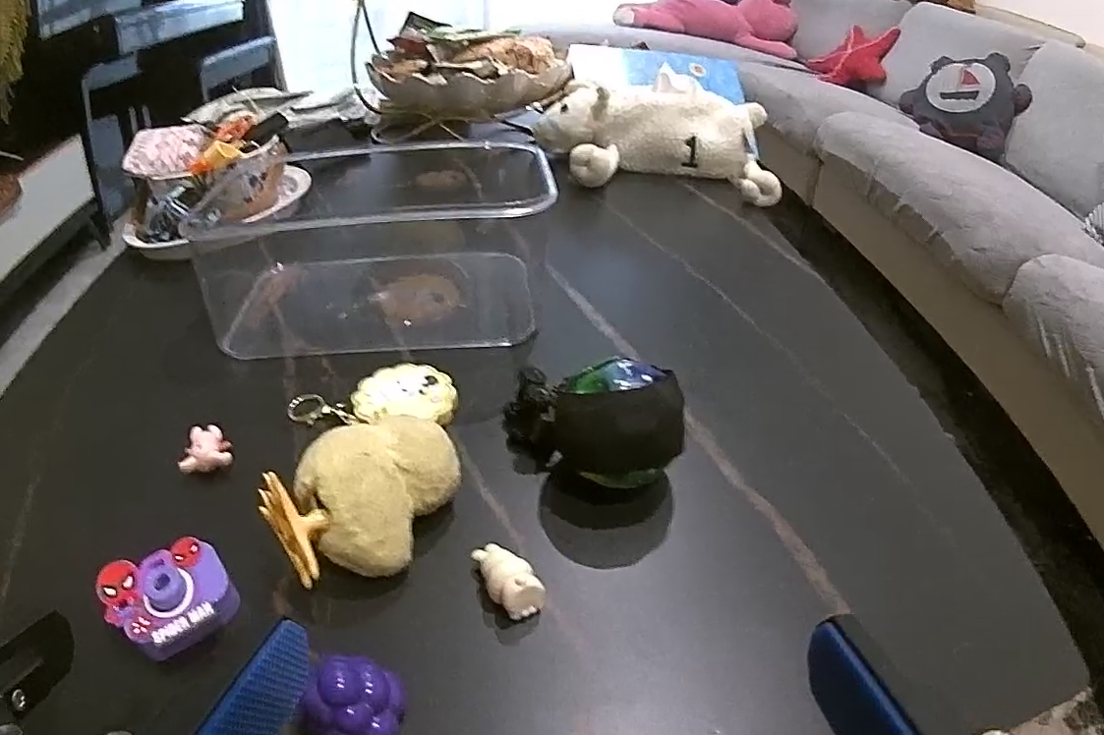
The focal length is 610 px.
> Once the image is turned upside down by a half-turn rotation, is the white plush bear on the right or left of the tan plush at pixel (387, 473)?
left
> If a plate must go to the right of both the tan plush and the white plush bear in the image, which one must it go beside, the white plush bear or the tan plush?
the white plush bear
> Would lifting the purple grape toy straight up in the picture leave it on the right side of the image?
no
